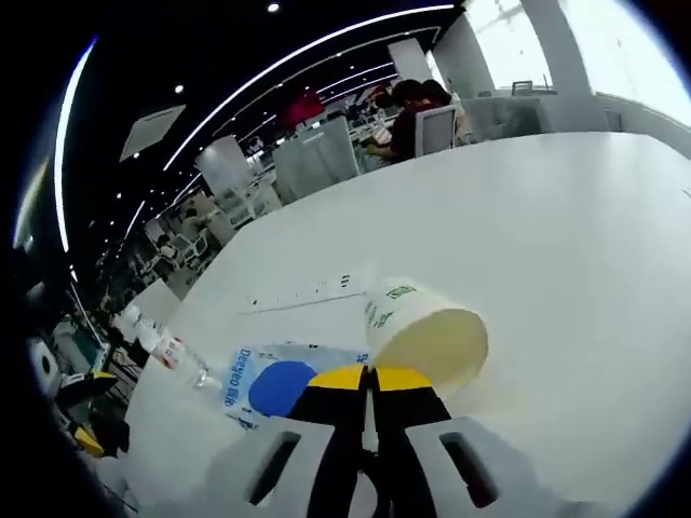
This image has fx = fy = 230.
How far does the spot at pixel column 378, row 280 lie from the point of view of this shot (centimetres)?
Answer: 33.7 centimetres or so.
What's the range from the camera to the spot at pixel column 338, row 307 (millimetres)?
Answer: That's 324 millimetres.
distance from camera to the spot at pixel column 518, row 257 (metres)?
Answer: Its depth is about 0.257 metres.
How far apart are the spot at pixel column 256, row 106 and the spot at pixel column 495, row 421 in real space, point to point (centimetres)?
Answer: Close to 629.2 centimetres.
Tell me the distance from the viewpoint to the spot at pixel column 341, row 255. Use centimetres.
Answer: I'd estimate 43.4 centimetres.
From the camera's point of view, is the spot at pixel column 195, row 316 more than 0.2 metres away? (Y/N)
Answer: Y
